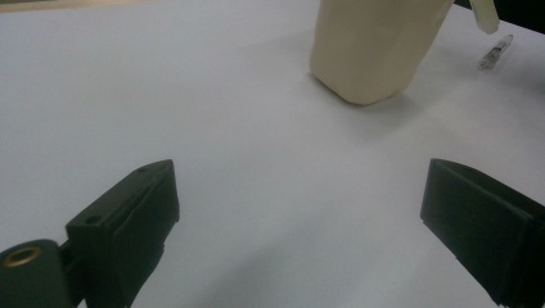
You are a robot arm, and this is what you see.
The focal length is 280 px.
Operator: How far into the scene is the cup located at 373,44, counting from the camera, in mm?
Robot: ~205 mm.
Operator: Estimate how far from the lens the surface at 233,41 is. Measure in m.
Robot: ~0.319 m.
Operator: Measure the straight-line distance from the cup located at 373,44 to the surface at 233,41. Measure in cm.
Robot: ~17.2 cm.
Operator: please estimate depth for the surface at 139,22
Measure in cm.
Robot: ~32.7 cm.
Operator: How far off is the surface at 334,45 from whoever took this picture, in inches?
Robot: ~9.1 in.
